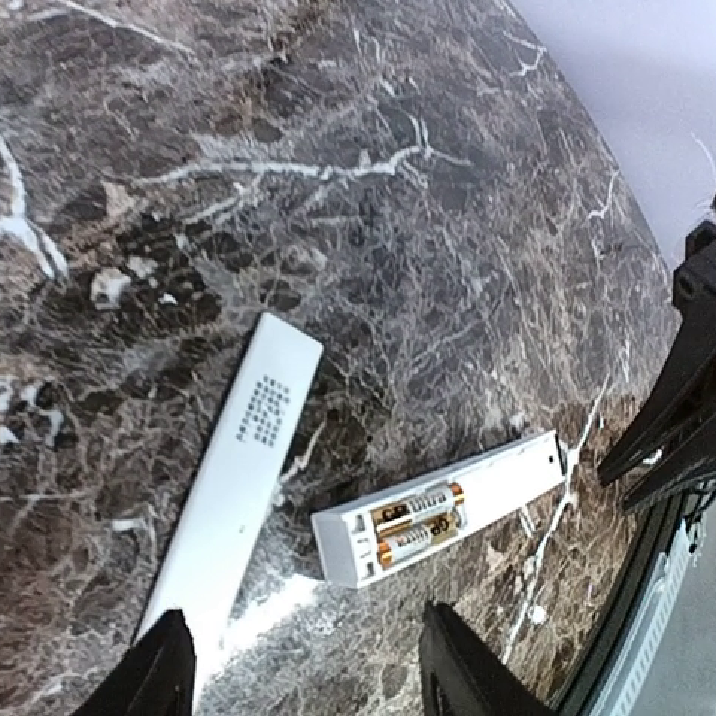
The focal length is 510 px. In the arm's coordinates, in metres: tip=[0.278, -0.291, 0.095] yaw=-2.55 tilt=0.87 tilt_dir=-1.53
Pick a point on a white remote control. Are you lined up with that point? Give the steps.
White remote control: pixel (230, 495)
Going straight down, the gripper lands at: (181, 582)
Gap right in the image ≈ 0.017 m
Gap up in the image ≈ 0.031 m
Image right, in the arm's axes = (cos(yaw), sin(yaw)) = (cos(-2.55), sin(-2.55)) = (-0.830, -0.558)
Image up, in the arm's axes = (-sin(yaw), cos(yaw)) = (0.558, -0.830)
Move = gap right · image right + gap up · image up = 0.017 · (-0.830, -0.558) + 0.031 · (0.558, -0.830) = (0.003, -0.035) m
Goal = tip + move = (0.278, -0.291) + (0.003, -0.035) = (0.281, -0.326) m
Distance to move = √(0.003² + (-0.035)²) = 0.035 m
Lined up (within 0.02 m)? 0.035 ≥ 0.02, so no
